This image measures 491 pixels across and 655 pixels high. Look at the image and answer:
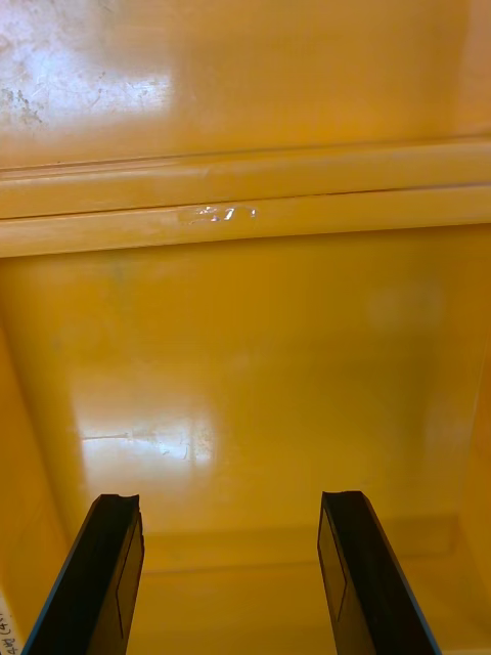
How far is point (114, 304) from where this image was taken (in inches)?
9.48

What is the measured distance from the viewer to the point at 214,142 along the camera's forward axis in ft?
0.690

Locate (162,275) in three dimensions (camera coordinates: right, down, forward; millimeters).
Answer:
(-43, -24, 234)

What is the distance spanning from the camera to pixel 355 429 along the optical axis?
272 millimetres

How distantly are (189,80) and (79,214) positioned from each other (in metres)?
0.096

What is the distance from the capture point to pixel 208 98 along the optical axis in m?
0.203

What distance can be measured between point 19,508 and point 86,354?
10.8 cm

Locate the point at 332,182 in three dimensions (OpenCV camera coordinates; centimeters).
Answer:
(3.8, -5.3, 15.6)

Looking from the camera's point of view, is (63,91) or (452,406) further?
(452,406)

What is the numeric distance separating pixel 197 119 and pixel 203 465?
220mm

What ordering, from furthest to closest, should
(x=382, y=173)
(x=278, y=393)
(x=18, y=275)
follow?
(x=278, y=393) > (x=18, y=275) > (x=382, y=173)

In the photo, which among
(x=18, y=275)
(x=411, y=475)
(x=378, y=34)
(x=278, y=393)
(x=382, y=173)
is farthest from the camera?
(x=411, y=475)

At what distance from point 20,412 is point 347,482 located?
0.229 m

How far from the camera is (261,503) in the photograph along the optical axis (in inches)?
11.58

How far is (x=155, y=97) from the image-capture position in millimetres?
203

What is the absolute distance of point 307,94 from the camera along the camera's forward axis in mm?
203

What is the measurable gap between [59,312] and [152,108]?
128mm

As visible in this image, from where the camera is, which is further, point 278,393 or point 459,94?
point 278,393

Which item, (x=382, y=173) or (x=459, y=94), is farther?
(x=459, y=94)

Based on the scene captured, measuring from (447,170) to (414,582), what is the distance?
29.9 centimetres

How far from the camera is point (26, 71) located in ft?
0.649

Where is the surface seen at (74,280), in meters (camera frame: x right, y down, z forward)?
(-0.095, -0.022, 0.235)

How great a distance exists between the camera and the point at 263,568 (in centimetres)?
31.6
